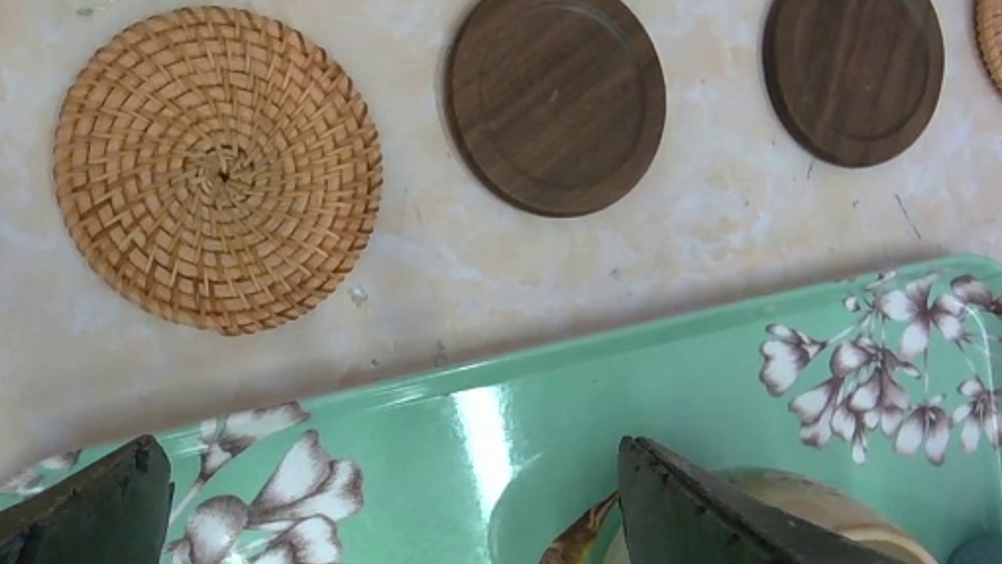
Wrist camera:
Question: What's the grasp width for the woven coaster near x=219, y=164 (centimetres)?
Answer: ~10.6 centimetres

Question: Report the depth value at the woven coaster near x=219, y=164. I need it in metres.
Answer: ~0.254 metres

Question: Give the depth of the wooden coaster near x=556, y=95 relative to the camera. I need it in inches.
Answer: ~11.2 inches

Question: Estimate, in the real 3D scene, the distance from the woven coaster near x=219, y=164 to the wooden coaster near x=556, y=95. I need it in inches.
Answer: ~5.0 inches

